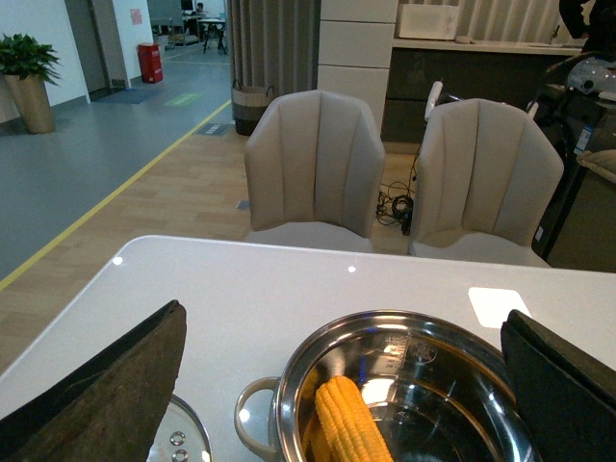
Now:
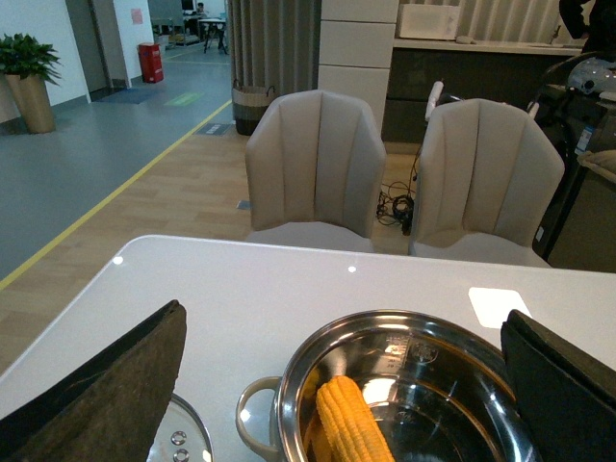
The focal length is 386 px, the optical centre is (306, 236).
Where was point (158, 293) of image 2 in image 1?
[158, 293]
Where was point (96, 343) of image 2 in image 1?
[95, 343]
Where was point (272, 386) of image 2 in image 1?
[271, 386]
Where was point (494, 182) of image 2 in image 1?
[493, 182]
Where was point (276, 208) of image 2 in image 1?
[276, 208]
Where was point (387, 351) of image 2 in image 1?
[386, 351]
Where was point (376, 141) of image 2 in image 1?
[376, 142]
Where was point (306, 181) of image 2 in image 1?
[306, 181]
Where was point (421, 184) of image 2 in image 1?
[420, 184]
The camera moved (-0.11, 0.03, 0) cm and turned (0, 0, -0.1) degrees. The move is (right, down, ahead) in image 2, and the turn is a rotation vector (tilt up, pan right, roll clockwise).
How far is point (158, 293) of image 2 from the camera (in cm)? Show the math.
Same point in image 1: (158, 293)
Lens distortion: small
Corrected for the turn = (158, 293) rotated by (0, 0, 0.1) degrees = (158, 293)
Parallax in x = 158 - 158 = 0 px, too small to triangulate
Depth by eye ~ 65.7 cm
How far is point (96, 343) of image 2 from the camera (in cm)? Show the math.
Same point in image 1: (95, 343)
Lens distortion: small
Corrected for the turn = (95, 343) rotated by (0, 0, 0.1) degrees = (95, 343)
Parallax in x = 95 - 96 = -1 px, too small to triangulate
Depth by eye ~ 55.5 cm
